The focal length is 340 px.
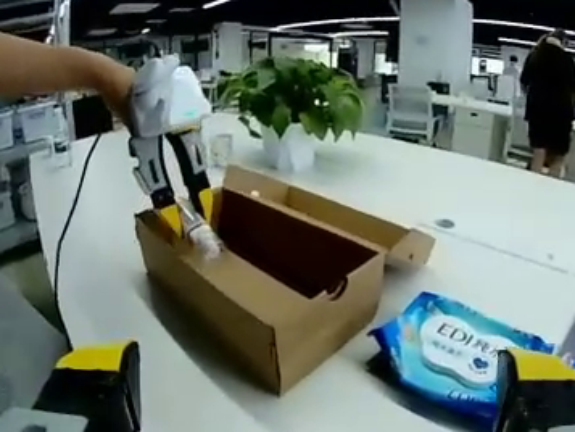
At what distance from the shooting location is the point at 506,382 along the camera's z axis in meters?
0.079

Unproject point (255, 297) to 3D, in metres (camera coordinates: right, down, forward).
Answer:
(-0.041, 0.102, 0.418)

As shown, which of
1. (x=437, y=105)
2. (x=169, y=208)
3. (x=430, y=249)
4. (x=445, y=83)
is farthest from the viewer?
(x=445, y=83)

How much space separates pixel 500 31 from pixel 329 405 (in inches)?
267.78

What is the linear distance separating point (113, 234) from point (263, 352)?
436mm

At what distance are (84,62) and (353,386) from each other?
0.436 meters

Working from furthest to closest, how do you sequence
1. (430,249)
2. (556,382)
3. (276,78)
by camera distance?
(276,78) → (430,249) → (556,382)

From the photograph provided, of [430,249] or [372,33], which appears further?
[372,33]

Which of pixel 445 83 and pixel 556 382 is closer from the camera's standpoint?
pixel 556 382

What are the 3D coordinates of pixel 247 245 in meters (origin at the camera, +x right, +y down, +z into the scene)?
(-0.060, 0.045, 0.505)

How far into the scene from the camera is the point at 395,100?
3299 mm

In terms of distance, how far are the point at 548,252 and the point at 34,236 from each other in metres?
2.784

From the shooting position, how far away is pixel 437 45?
4699 mm

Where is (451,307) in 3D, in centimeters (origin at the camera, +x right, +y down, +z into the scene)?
(17.4, 10.1, 32.9)

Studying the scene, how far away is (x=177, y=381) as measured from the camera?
0.972 ft

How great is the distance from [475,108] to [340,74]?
2571 millimetres

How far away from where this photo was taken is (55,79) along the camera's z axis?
0.293 m

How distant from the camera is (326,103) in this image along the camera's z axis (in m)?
0.798

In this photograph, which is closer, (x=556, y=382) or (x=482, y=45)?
(x=556, y=382)

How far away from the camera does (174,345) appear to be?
341 millimetres

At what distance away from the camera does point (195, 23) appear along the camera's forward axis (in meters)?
5.068

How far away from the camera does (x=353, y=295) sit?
315 millimetres

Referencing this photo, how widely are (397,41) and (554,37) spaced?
364.5cm
